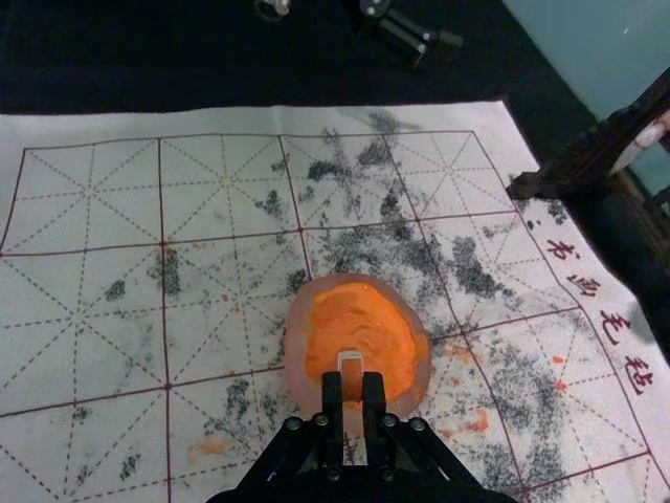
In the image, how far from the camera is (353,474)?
0.101m

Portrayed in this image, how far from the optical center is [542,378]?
27.6 cm

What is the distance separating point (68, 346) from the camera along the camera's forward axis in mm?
242

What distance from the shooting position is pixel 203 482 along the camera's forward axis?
8.57 inches

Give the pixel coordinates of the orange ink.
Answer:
(361, 320)

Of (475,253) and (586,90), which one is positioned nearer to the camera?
(475,253)

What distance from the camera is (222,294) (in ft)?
0.900

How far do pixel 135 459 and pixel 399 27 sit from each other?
1.014ft

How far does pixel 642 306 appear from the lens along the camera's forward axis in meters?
0.319

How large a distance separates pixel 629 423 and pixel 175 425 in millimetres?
290

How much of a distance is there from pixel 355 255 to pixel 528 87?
0.320 meters

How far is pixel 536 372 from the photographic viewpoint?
10.93 inches

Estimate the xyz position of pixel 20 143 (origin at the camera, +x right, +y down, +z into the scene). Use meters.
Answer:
(-0.237, -0.082, 0.310)

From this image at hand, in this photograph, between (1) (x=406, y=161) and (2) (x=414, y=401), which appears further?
(1) (x=406, y=161)

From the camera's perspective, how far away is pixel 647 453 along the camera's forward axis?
265 millimetres

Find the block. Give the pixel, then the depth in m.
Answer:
(351, 365), 0.158 m

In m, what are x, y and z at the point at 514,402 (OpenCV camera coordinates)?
(0.118, 0.098, 0.265)

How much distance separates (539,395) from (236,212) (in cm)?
24.8

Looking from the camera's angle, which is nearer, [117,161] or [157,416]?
[157,416]
